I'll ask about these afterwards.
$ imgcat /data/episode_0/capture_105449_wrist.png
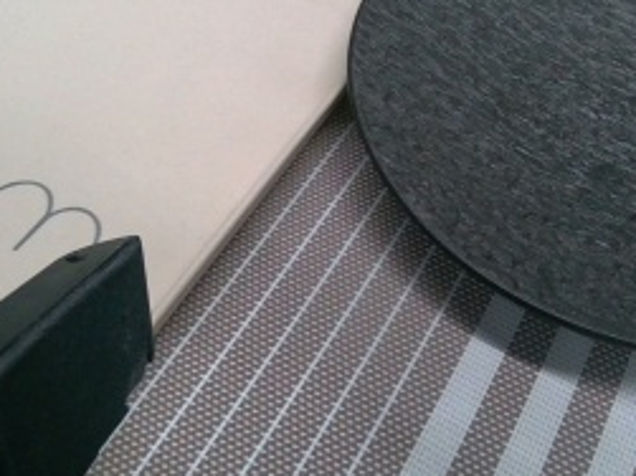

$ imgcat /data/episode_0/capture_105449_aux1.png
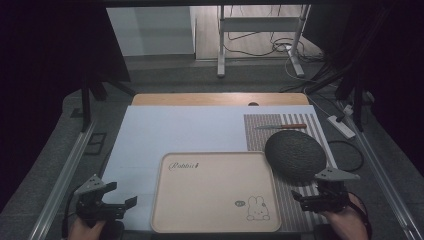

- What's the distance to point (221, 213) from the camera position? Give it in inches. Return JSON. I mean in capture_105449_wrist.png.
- {"result_in": 7.7}
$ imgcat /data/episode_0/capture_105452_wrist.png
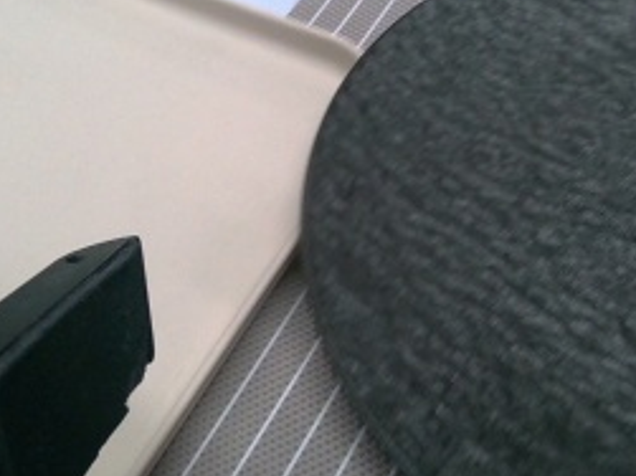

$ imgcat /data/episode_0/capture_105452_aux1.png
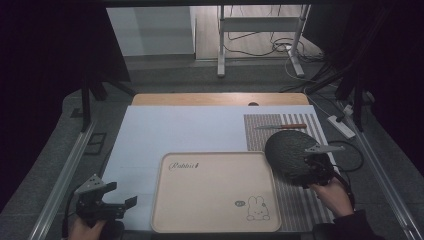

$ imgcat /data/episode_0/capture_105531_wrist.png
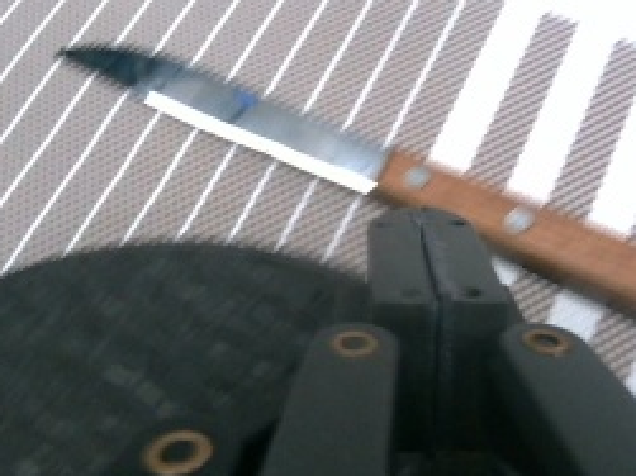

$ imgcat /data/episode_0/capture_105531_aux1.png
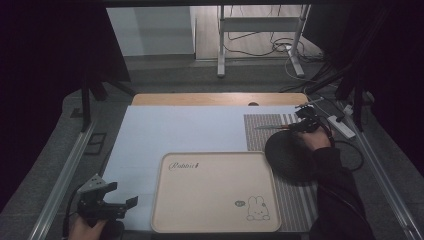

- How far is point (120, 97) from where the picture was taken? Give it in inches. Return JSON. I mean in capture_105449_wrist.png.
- {"result_in": 8.7}
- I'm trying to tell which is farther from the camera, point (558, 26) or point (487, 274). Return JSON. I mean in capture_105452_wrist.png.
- {"result": "point (558, 26)"}
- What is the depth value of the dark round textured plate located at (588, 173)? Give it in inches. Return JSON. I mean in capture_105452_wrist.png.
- {"result_in": 6.6}
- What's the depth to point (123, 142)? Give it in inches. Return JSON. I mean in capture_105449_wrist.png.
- {"result_in": 8.3}
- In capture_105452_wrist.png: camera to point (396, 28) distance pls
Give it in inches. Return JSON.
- {"result_in": 7.5}
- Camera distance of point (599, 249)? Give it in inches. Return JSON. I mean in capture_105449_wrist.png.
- {"result_in": 6.6}
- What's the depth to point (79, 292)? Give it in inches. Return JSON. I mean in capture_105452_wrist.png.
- {"result_in": 3.0}
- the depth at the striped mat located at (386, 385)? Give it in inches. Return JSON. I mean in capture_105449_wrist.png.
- {"result_in": 6.6}
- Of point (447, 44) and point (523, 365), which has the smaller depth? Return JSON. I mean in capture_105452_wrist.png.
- {"result": "point (523, 365)"}
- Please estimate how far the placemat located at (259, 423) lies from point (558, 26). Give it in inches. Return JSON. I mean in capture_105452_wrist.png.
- {"result_in": 6.6}
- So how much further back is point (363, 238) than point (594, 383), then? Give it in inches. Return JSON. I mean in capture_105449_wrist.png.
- {"result_in": 1.0}
